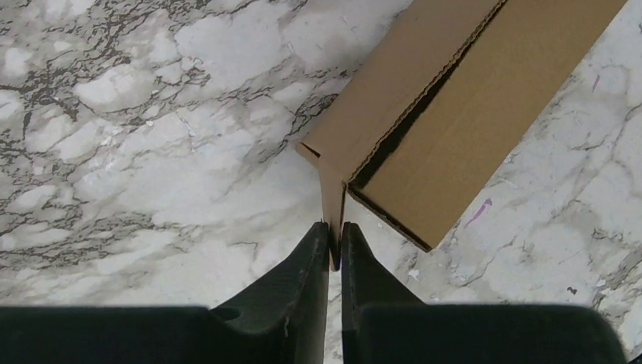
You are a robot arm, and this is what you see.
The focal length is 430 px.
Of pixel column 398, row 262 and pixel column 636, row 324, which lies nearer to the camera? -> pixel column 398, row 262
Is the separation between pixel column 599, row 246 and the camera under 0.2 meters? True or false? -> false
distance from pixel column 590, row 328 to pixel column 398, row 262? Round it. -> 0.26 meters
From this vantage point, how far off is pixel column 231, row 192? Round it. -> 0.26 meters
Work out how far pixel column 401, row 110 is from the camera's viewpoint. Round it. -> 0.16 meters
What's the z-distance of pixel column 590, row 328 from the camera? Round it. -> 0.03 meters
